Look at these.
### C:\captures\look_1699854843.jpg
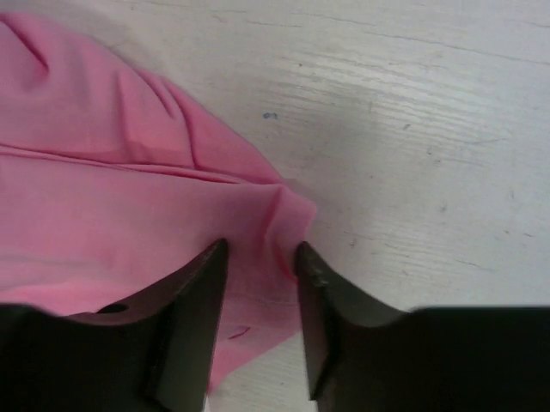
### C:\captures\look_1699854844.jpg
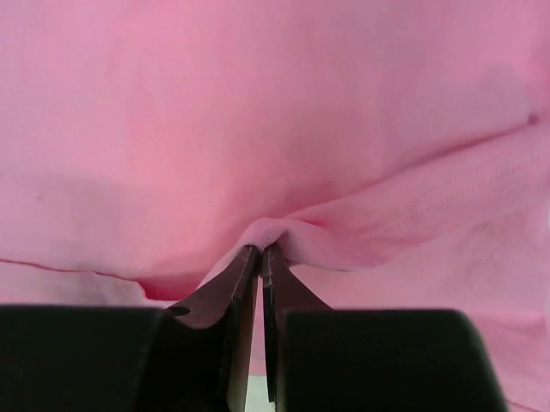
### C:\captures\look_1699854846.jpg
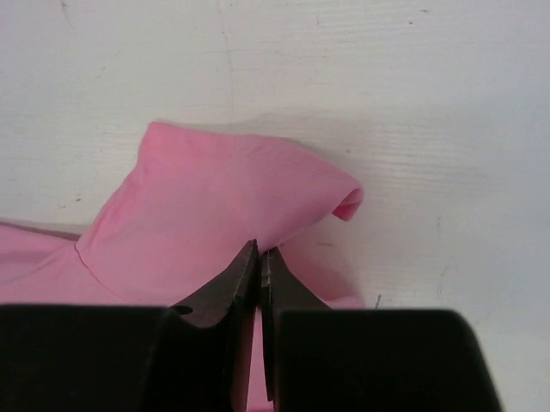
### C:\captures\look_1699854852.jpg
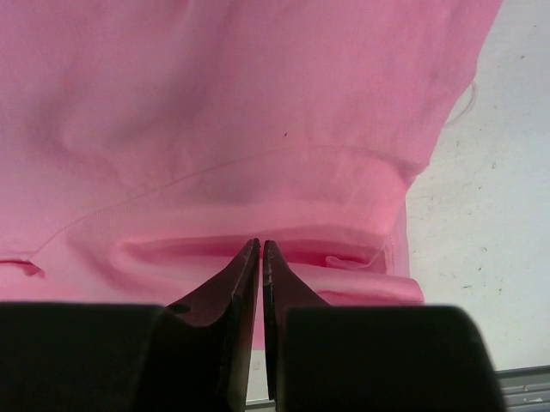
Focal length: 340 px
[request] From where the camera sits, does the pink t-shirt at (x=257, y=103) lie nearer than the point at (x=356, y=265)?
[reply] Yes
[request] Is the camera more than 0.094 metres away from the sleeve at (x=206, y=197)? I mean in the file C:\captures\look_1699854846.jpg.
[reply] Yes
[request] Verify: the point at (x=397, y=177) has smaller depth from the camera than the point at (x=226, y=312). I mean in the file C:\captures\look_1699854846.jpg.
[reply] No
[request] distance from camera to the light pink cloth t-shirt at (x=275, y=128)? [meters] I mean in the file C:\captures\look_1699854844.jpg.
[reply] I'd say 0.185 metres.
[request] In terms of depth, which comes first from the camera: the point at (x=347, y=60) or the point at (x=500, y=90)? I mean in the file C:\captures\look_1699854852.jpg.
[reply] The point at (x=347, y=60) is closest.
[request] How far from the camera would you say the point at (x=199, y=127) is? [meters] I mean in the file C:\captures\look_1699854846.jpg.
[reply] 0.238 metres.
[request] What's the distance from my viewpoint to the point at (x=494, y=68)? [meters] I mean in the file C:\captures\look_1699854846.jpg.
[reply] Maybe 0.198 metres.
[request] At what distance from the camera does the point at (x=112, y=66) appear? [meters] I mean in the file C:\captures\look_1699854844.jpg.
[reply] 0.194 metres from the camera.
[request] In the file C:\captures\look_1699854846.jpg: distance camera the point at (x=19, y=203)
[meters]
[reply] Close to 0.278 metres.
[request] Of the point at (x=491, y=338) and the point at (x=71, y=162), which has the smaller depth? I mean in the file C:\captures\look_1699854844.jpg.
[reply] The nearer one is the point at (x=491, y=338).
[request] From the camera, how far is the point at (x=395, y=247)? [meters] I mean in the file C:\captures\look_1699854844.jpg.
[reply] About 0.180 metres from the camera.
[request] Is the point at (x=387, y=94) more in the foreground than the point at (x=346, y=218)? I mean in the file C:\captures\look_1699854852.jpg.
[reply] Yes
